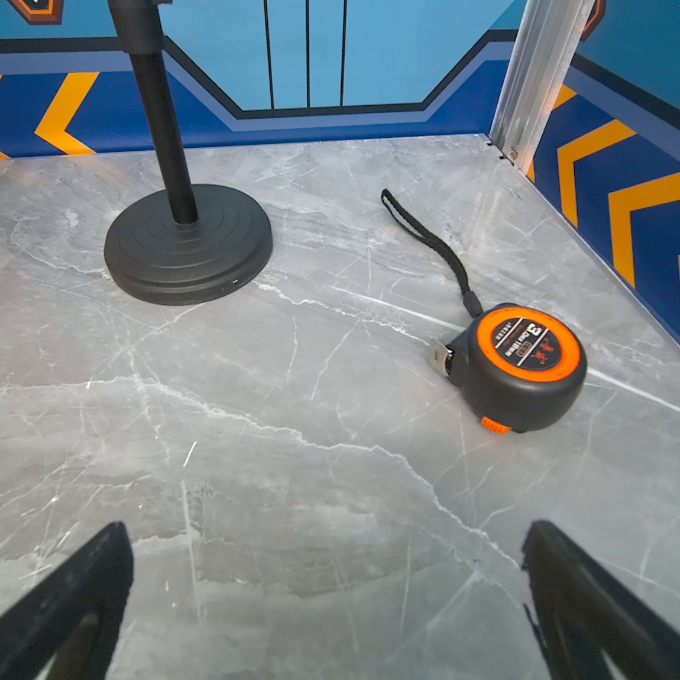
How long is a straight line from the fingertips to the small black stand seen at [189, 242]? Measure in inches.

8.3 inches.

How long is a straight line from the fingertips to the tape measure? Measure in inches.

4.9 inches.

